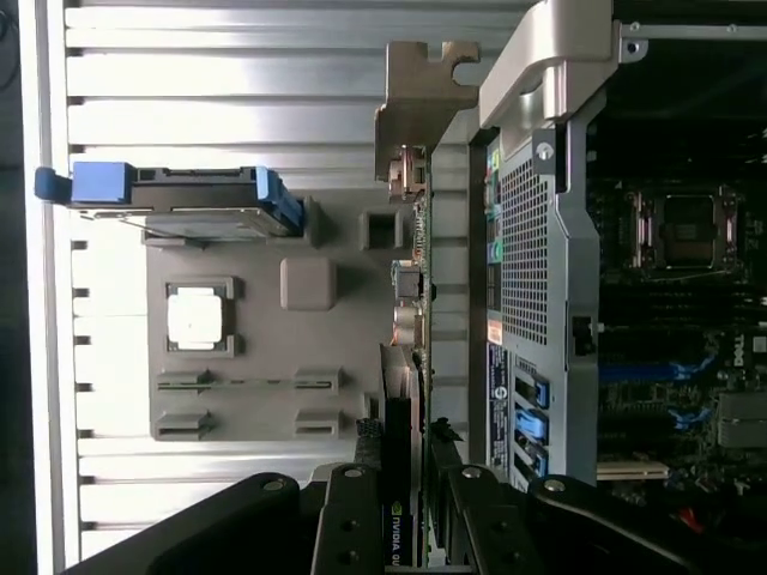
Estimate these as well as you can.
Name the smaller of the two real objects: the CPU socket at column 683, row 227 or the grey block at column 307, row 278. -> the grey block
Horizontal direction for moving the CPU socket to the grey block at column 307, row 278? (left/right) -> left
Is the grey block at column 307, row 278 closer to the camera than the CPU socket? Answer closer if so, farther if not. -> closer
